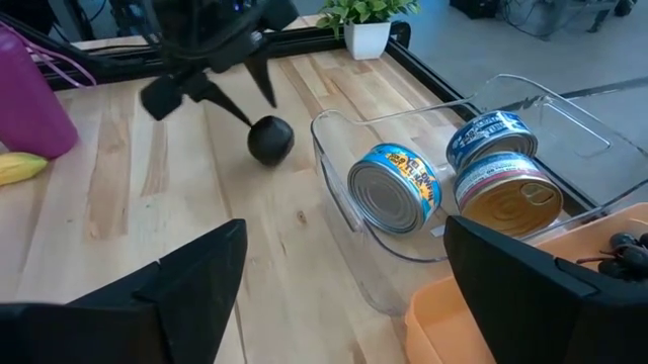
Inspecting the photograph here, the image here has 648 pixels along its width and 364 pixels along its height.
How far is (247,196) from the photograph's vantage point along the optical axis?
36.6 centimetres

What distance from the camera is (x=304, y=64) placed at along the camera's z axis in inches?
23.17

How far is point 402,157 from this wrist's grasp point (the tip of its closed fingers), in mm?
188

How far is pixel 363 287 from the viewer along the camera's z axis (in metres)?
0.293

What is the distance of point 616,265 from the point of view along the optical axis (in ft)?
0.851

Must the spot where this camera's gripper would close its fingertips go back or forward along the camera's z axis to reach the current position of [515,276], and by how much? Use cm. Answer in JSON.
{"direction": "back", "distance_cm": 3.5}

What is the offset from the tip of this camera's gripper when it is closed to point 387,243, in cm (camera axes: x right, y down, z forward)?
(5.4, 4.5, 21.8)

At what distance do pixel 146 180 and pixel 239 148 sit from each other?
115mm

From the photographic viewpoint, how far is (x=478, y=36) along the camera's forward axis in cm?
277.8

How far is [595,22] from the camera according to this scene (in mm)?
2860

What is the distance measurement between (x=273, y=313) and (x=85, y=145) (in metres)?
0.342

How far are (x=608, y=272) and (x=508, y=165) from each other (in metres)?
0.113

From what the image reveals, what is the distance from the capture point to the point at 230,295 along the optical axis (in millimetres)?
91

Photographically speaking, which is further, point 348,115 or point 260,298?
point 348,115

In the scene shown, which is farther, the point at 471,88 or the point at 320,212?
the point at 471,88

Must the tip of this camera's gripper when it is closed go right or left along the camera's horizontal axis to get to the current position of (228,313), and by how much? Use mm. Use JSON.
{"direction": "left", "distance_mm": 37}

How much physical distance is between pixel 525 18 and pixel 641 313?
12.071 feet

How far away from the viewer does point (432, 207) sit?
28.6 cm

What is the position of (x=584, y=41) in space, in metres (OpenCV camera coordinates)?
(2.211, -1.160, 2.740)

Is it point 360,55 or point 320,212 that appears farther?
point 360,55

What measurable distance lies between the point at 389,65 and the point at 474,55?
234.5 cm

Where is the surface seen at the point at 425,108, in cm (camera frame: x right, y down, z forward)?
(15.1, -10.3, 47.8)

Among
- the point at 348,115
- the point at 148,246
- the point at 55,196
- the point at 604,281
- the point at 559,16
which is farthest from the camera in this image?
the point at 559,16

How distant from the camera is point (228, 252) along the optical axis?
88mm

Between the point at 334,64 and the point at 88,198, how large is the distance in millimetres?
429

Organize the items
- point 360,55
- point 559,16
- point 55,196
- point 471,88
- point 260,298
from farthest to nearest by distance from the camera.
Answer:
point 559,16
point 471,88
point 360,55
point 55,196
point 260,298

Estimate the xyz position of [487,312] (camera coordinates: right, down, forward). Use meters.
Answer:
(0.043, 0.035, 0.085)
